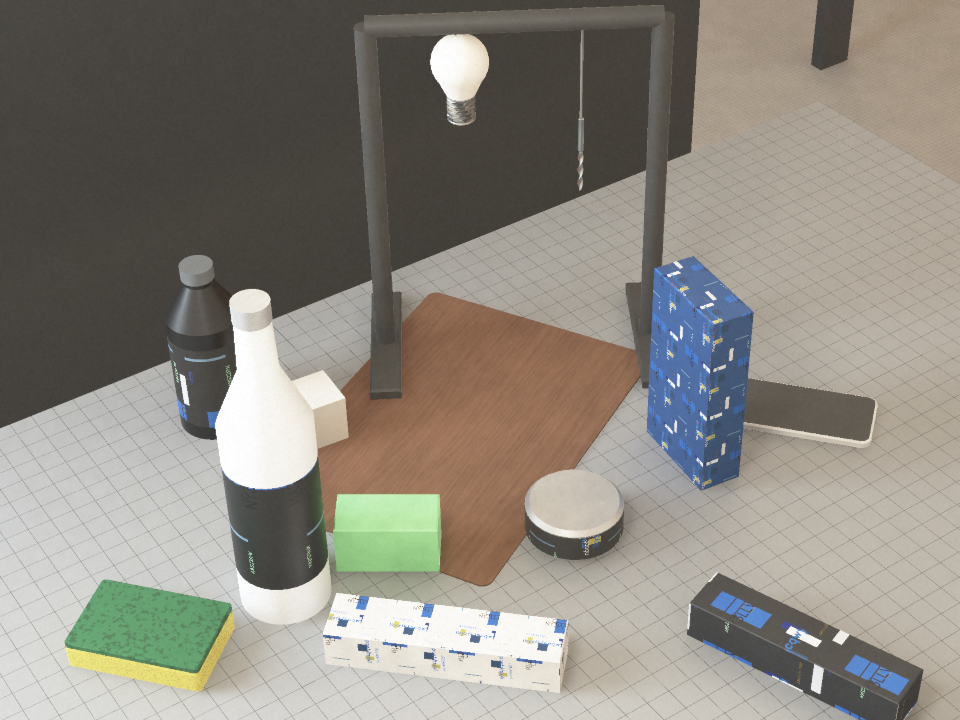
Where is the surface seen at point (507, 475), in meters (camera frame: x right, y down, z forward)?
(0.025, 0.104, 1.598)

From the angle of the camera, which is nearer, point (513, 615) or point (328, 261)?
point (513, 615)

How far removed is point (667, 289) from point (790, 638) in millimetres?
317

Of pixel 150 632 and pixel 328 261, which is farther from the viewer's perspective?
pixel 328 261

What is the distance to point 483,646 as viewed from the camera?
1390mm

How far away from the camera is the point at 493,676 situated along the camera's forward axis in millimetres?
1399

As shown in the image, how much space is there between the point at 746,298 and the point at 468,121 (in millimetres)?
387

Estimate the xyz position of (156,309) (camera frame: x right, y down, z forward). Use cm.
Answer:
(-36.4, -5.7, 200.8)

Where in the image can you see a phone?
[809, 413]

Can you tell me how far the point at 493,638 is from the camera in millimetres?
1397

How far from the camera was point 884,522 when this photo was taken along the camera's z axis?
1.542m

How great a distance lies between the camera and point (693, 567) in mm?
1504

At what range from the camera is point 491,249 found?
1883 millimetres

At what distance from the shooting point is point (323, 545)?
1446 millimetres

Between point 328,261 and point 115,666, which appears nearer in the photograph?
point 115,666

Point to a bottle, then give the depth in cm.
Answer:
[200,346], 158.1 cm

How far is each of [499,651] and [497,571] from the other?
0.127 meters

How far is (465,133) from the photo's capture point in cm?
214.0

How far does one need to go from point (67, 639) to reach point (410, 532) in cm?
28.8
